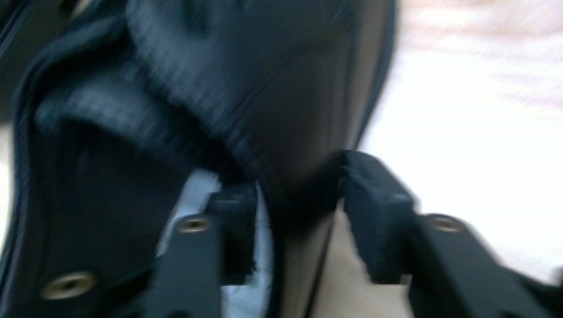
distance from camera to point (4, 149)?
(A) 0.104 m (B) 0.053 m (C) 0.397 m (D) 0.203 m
(D)
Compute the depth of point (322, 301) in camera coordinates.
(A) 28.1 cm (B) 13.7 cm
(B)
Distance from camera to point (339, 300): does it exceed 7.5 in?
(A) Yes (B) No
(B)
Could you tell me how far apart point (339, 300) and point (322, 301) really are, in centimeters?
0.8 cm.
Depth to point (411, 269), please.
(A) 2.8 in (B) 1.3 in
(A)
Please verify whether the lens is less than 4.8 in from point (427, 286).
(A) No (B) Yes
(B)
